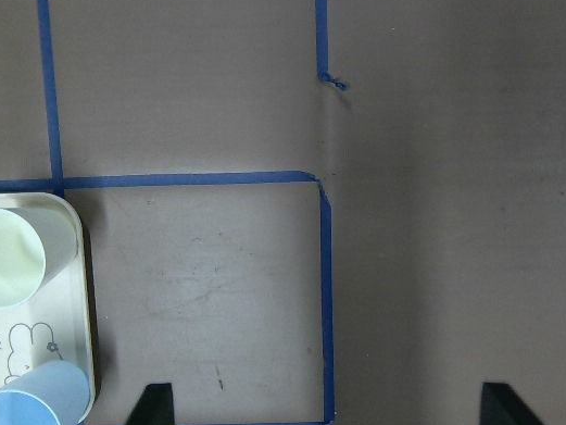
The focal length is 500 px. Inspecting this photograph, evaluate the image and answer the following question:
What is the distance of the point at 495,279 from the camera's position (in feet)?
1.509

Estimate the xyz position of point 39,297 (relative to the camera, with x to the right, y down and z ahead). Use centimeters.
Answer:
(-22.7, 7.9, 47.4)

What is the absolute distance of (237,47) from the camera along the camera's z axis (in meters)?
0.439

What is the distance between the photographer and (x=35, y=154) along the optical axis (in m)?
0.457

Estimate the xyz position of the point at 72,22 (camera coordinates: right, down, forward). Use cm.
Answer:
(-18.3, -16.5, 44.1)

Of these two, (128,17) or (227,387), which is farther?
(227,387)

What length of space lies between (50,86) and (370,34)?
285 mm

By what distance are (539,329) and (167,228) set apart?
1.171ft

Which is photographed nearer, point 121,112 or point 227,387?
point 121,112

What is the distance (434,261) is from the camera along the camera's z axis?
45.9 centimetres

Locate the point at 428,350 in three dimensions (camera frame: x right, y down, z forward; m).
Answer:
(0.136, 0.129, 0.470)

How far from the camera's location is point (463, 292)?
462 mm

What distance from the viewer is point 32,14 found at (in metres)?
0.441

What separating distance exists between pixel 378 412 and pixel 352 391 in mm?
33

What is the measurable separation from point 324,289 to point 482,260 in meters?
0.147

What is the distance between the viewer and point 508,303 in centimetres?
46.2

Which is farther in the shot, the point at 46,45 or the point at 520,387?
the point at 520,387

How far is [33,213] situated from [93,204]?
0.196 feet

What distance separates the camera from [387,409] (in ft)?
1.570

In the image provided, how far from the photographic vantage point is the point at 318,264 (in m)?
0.462

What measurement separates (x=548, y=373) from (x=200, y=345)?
32.9 cm
